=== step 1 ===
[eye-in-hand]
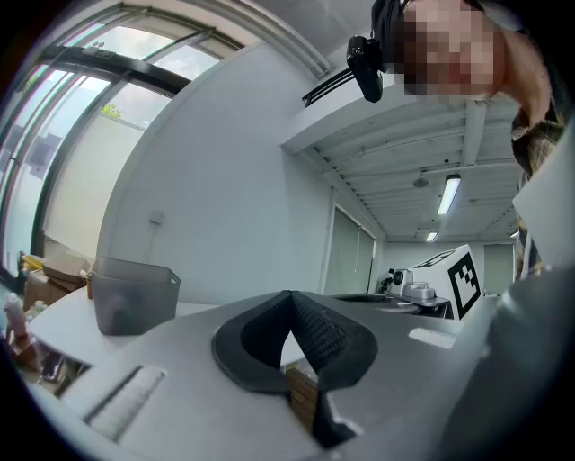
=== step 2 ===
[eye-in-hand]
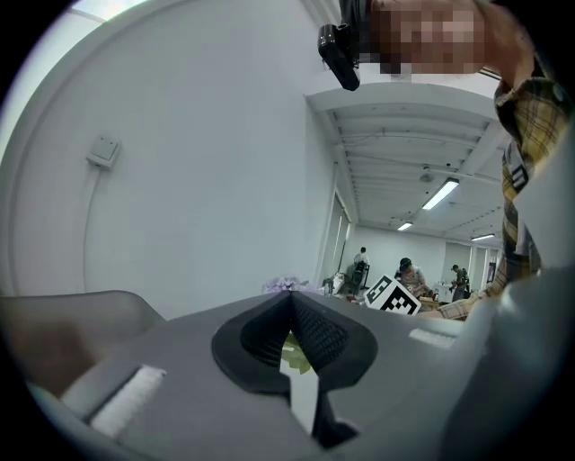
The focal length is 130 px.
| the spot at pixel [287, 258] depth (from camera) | 110 centimeters. |
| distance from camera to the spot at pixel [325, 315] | 7 centimeters. |
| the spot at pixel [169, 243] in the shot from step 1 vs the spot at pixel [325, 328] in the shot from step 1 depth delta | 69 centimeters. |
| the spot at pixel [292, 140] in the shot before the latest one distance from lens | 140 centimeters. |
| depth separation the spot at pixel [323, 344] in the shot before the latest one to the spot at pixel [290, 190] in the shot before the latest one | 150 centimeters. |
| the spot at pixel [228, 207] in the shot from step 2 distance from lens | 57 centimeters. |
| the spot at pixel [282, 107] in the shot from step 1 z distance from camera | 152 centimeters. |
